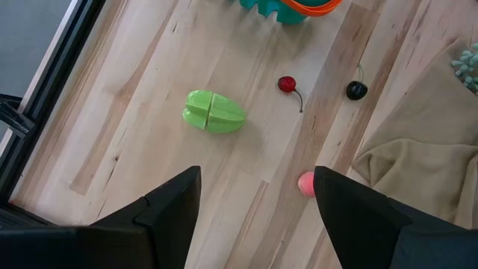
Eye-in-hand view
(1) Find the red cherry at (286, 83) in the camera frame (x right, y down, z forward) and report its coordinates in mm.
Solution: (60, -70, 316)
